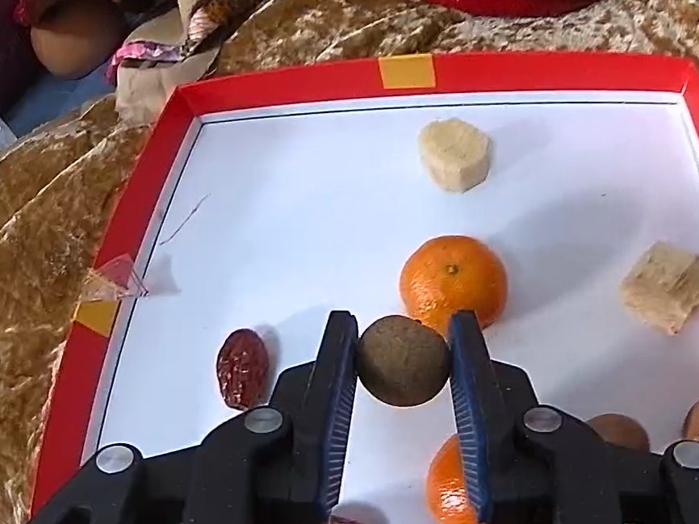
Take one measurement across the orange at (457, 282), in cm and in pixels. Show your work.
Actual size ≈ 3.5 cm
Opposite edges: (400, 296), (505, 271)
Apparent size = √((505 − 400)² + (296 − 271)²) = 108 px
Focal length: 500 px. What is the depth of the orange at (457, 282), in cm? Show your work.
Depth = focal length × actual size ÷ apparent size = 500 × 3.5 ÷ 108 = 16.2 cm
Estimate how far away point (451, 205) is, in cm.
20.4
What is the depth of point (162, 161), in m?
0.232
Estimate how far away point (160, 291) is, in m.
0.204
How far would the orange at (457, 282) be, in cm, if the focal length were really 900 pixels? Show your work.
Depth = focal length × actual size ÷ apparent size = 900 × 3.5 ÷ 108 = 29.2 cm
